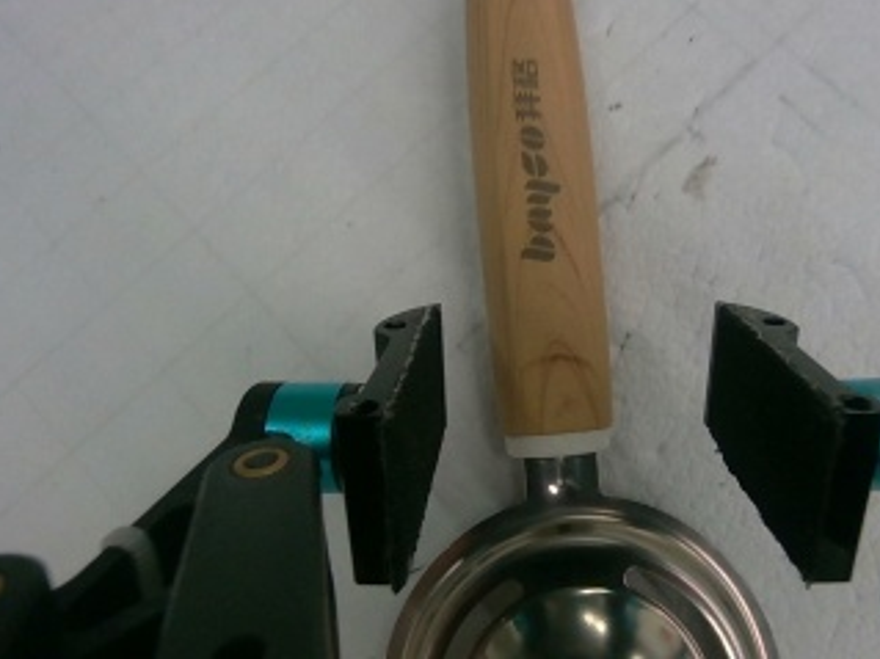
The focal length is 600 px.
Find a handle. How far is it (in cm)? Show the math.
Location: (531, 119)
Edges: (482, 230), (597, 219)
Span in pixels = sqrt((597 - 482)**2 + (230 - 219)**2) = 116 px
Real span ~ 2.1 cm
Depth = focal length * real span / span in pixels = 600 * 2.1 / 116 = 10.9 cm
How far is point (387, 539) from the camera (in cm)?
6.7
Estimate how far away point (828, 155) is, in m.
0.13
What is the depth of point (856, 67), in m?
0.14
